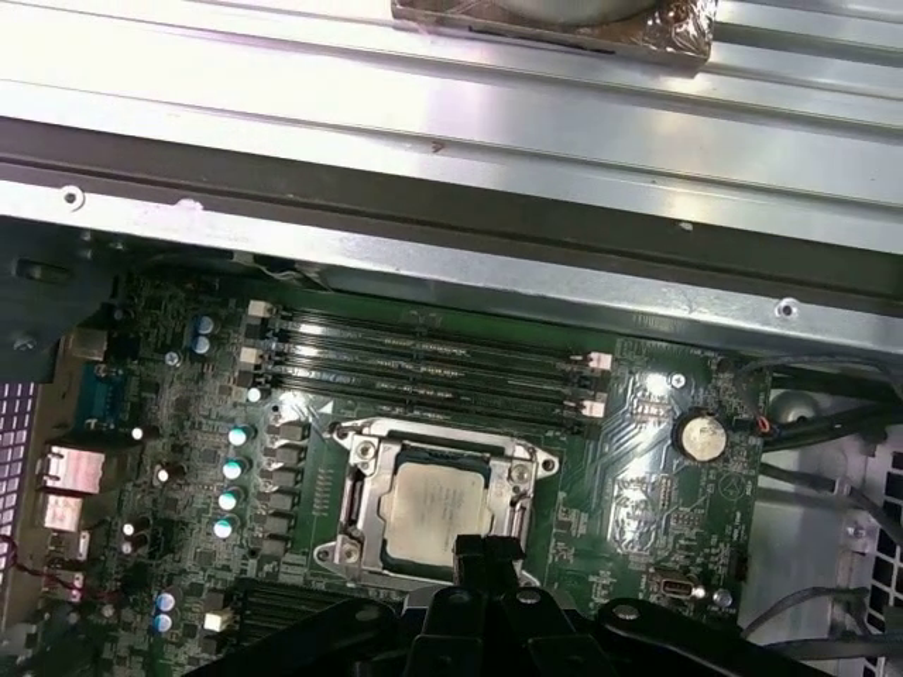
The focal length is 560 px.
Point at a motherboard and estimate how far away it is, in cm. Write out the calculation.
Location: (308, 440)
Edges: (59, 465), (748, 534)
Size in the image = √((748 − 59)² + (534 − 465)²) = 692 px
True size ≈ 30.1 cm
Depth = focal length × true size / size in the image = 560 × 30.1 / 692 = 24.4 cm
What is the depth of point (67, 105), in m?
0.280
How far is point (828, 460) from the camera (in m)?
0.270
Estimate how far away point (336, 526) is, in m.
0.254
